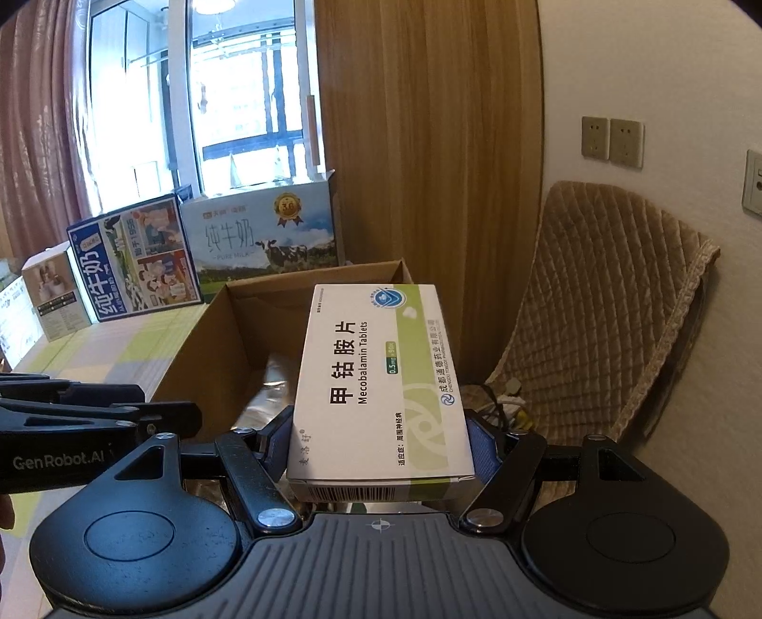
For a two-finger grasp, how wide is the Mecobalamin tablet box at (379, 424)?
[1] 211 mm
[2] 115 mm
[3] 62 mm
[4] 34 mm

3

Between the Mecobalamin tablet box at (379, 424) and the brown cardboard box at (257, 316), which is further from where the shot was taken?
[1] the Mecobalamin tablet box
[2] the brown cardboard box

2

